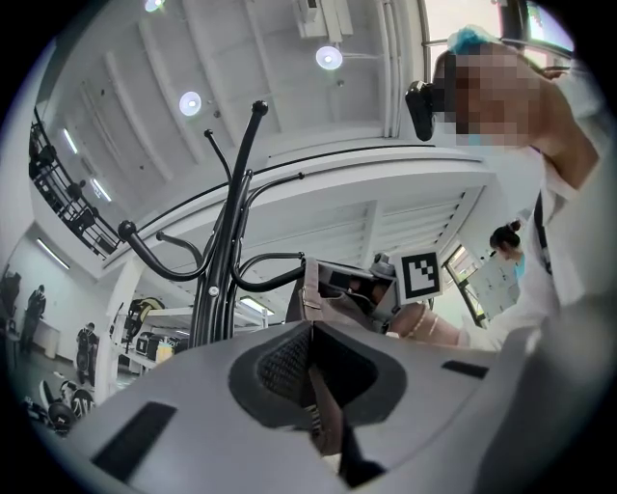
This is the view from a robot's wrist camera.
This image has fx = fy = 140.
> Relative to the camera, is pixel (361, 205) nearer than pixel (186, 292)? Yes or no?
yes
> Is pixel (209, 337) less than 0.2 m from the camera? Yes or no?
yes
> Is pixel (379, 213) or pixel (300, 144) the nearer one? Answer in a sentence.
I'd say pixel (379, 213).
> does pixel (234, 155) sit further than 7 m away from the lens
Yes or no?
no
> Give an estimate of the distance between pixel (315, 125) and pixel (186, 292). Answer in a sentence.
That's roughly 4.96 m.
